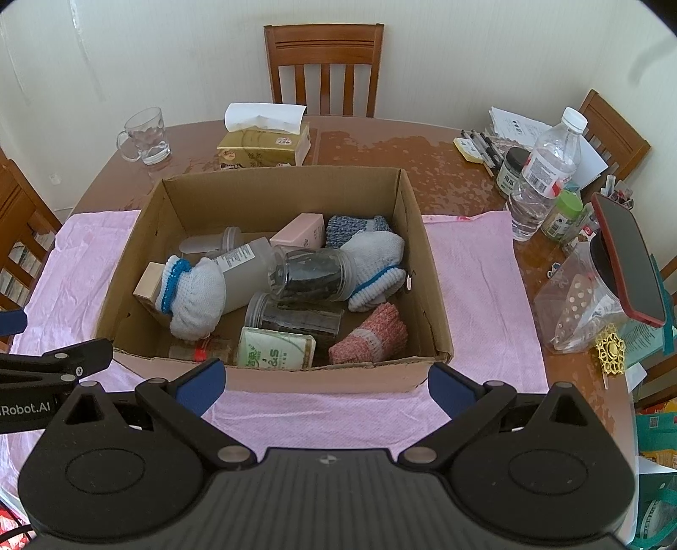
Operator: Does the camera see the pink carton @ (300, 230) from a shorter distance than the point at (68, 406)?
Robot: No
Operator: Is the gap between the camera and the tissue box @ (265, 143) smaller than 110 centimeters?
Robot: Yes
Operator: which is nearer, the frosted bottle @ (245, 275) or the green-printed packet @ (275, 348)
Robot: The green-printed packet is nearer the lens.
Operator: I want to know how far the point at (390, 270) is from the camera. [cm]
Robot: Estimated at 31.3 centimeters.
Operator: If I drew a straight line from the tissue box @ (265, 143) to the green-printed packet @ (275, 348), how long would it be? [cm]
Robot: It comes to 32.7 centimeters.
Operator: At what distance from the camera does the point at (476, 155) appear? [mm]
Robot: That's 509 millimeters.
